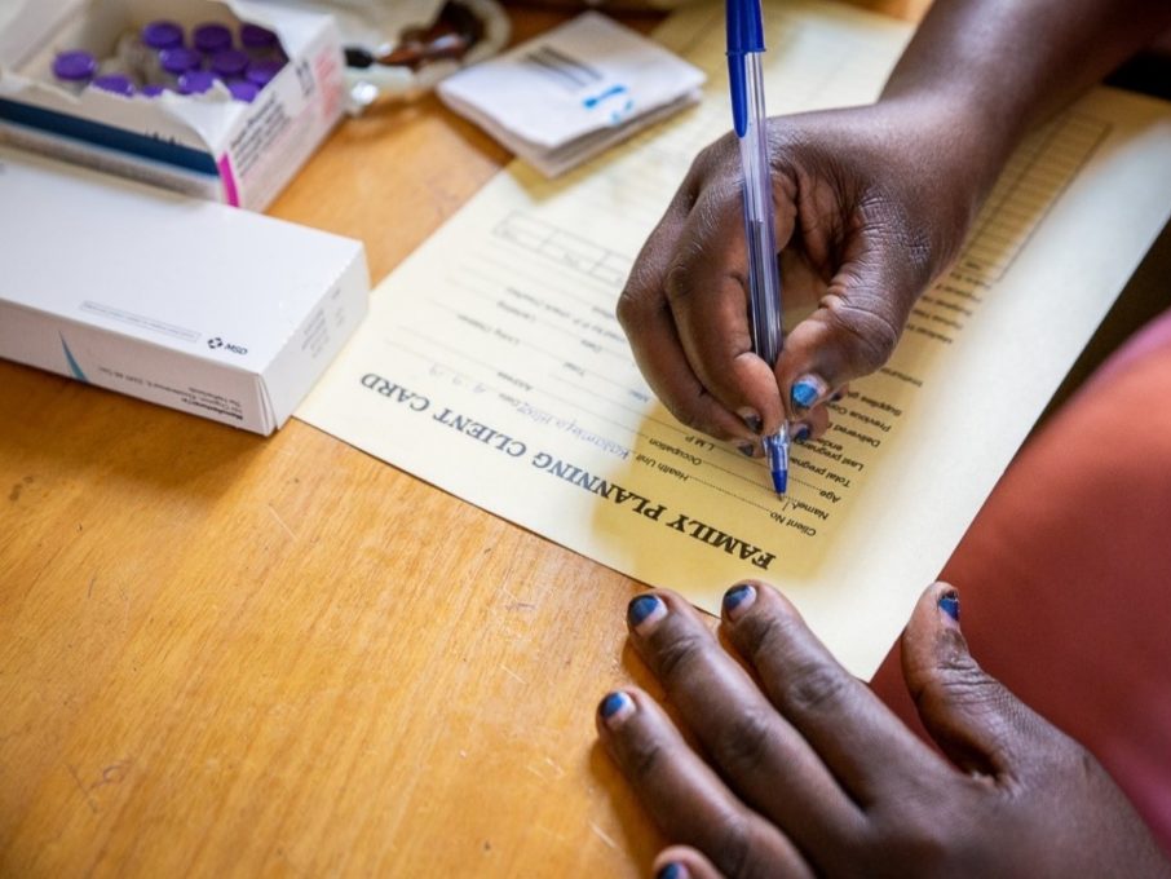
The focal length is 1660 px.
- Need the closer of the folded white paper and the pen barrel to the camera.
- The pen barrel.
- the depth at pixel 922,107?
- Around 19.0 inches.
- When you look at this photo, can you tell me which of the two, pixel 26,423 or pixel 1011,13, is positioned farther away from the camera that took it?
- Pixel 1011,13.
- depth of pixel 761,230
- Around 17.0 inches.
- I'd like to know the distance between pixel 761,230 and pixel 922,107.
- Around 3.2 inches.
